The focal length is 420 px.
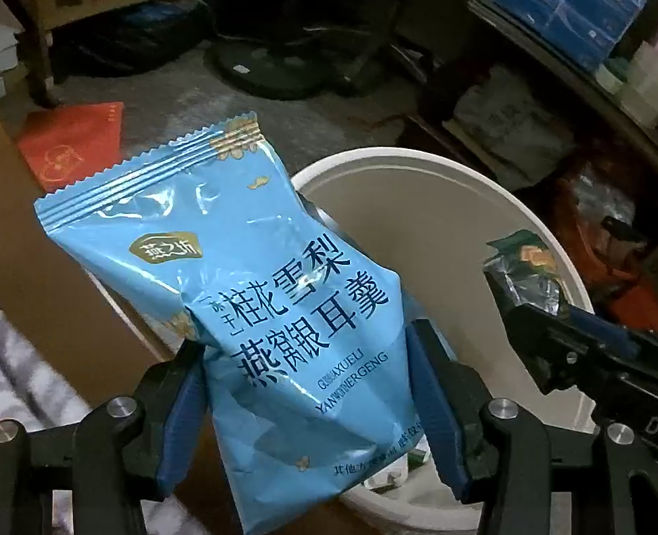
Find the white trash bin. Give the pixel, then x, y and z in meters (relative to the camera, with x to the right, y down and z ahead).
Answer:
(460, 194), at (0.110, -0.059, 0.331)

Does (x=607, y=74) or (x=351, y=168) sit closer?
(x=351, y=168)

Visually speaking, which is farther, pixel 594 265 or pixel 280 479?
pixel 594 265

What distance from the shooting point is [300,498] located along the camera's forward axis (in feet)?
0.34

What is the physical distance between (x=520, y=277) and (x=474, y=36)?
807mm

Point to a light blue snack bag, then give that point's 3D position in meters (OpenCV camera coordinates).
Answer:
(244, 288), at (-0.022, 0.006, 0.105)

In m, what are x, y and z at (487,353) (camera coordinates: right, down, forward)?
(0.154, 0.085, 0.380)

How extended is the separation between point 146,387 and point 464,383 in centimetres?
7.3

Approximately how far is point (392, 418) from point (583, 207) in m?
0.93

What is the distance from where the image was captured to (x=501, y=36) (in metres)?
0.75

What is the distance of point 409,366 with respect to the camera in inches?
4.53

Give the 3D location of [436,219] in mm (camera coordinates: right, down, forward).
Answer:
(93, -41, 353)

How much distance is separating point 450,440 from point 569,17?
2.831 ft

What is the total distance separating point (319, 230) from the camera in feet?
0.39

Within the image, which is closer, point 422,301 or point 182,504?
point 182,504

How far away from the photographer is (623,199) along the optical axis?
81.6 centimetres

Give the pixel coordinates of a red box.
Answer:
(74, 139)

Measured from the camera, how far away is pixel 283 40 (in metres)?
1.07

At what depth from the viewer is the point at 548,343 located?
0.509 feet

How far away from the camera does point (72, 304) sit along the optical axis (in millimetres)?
180
